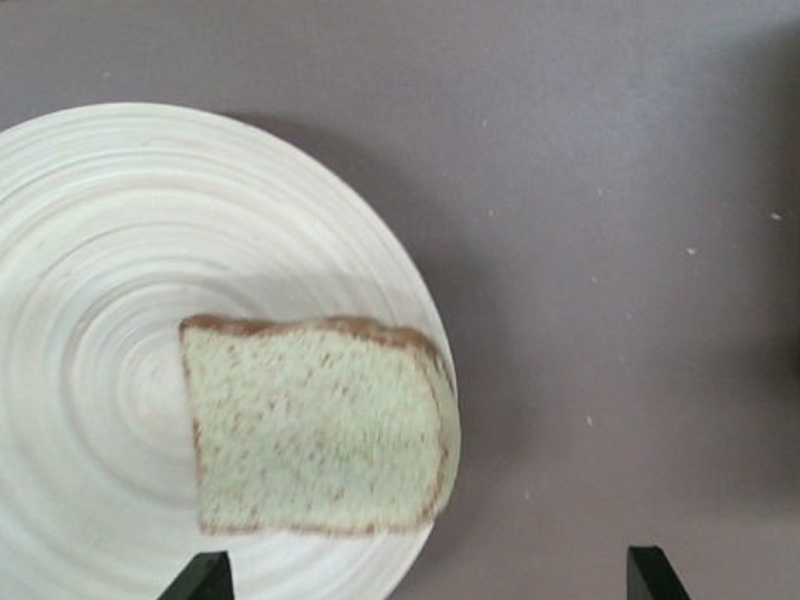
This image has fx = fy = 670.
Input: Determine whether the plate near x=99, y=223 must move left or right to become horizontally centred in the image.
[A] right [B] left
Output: A
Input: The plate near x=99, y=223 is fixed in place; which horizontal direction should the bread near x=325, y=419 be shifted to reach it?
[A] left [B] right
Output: A
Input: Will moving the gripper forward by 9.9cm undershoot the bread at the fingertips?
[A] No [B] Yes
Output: B
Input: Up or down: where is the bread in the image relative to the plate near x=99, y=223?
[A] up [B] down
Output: B
